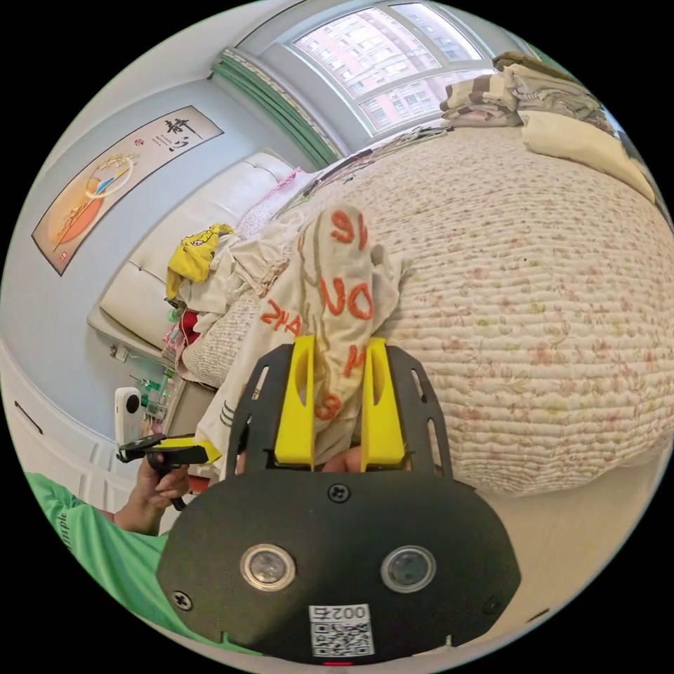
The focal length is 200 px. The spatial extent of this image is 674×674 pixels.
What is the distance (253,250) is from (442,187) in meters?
0.56

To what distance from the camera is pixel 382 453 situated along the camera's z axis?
60 millimetres

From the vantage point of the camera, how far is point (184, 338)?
0.82 meters

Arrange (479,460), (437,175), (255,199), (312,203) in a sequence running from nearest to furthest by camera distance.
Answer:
(479,460), (437,175), (312,203), (255,199)

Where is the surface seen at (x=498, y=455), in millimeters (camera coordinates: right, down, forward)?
(112, 80, 97)

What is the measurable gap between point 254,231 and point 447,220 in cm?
144.1

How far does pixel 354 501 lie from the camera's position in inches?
1.65

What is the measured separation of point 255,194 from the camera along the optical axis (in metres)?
1.37

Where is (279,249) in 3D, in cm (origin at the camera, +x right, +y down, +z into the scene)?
(-18.3, -27.7, 53.9)

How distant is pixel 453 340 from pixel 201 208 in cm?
181.3

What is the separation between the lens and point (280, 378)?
0.09m

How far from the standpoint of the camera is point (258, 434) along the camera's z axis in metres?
0.06

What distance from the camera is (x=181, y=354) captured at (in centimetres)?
83.4

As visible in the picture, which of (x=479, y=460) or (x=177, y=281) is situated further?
(x=177, y=281)

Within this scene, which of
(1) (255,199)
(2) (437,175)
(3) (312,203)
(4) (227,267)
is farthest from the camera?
(1) (255,199)

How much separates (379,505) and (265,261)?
23.82 inches

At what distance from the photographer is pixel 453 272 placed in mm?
181

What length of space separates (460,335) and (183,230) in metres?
1.70

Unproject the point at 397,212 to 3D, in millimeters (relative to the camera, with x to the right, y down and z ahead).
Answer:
(107, -243, 314)

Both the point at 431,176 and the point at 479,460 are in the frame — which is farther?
the point at 431,176

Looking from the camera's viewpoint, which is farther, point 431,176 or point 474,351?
point 431,176

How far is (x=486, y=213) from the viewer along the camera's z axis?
185 mm

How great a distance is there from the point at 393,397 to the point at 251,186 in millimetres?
2075
